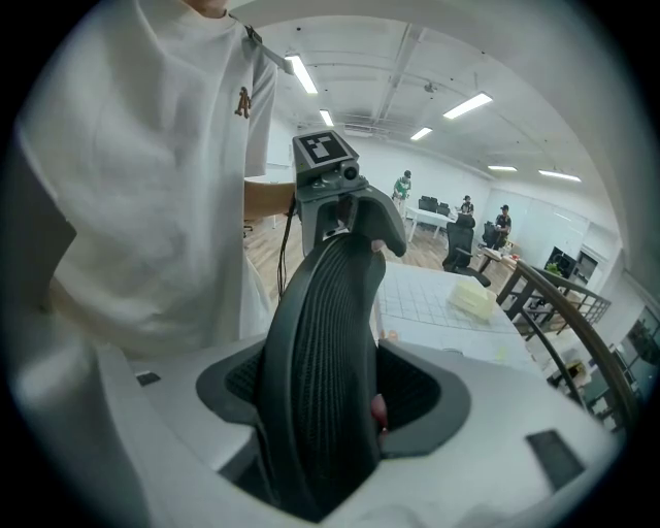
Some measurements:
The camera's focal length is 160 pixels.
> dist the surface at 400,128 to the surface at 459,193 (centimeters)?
339.1
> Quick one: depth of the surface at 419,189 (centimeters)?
518.8
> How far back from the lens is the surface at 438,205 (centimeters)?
514.4
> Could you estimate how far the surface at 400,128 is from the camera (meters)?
4.172
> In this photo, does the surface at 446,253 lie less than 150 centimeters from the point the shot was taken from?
No.
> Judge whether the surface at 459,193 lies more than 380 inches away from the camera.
No.
